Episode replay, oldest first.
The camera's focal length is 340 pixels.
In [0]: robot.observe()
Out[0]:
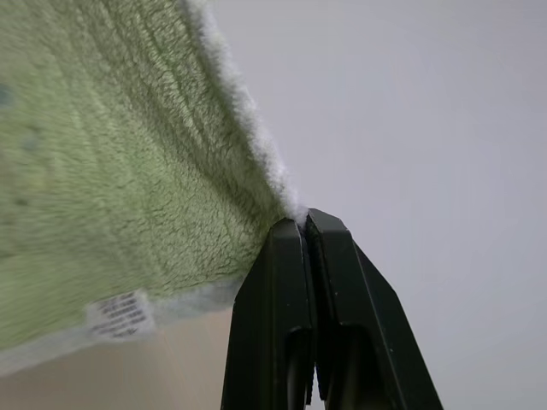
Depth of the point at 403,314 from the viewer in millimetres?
Around 65 mm.
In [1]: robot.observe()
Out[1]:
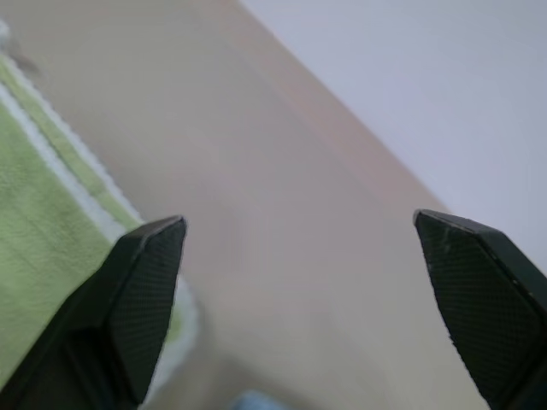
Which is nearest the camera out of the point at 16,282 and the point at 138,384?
The point at 138,384.
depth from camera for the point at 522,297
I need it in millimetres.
Around 61 mm.
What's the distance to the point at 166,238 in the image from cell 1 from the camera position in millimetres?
Around 88 mm.
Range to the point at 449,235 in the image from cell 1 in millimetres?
Around 84 mm.
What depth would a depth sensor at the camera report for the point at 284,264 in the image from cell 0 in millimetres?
Around 70 mm.
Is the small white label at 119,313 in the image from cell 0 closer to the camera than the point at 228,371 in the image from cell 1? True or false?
True.
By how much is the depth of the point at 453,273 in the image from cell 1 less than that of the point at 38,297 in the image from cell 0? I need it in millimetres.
34 mm.
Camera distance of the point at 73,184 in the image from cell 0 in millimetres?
Around 102 mm.
